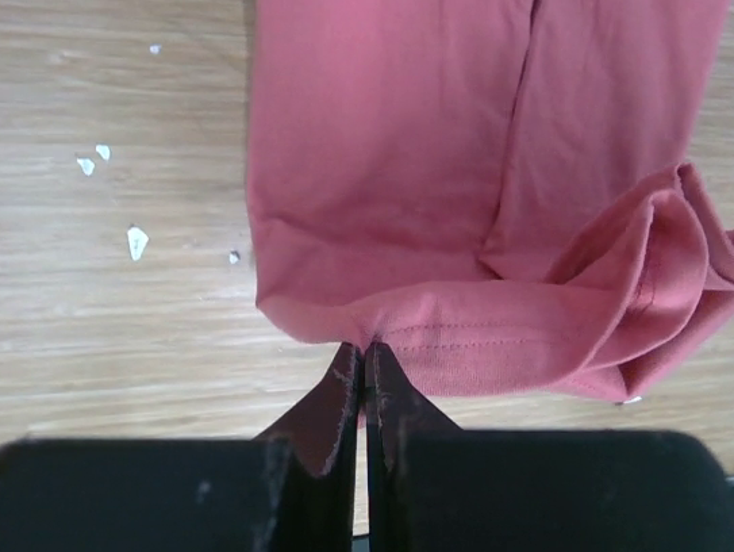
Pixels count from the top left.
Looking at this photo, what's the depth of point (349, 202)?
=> 27.1 cm.
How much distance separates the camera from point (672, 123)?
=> 29.6 cm.
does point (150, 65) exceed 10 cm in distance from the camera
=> Yes.
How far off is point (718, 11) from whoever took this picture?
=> 27.9 cm.
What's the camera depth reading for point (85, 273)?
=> 26.2 cm.
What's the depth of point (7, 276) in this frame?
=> 25.5 cm.
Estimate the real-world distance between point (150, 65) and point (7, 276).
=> 12.2 cm.
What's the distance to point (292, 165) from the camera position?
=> 25.9 cm.
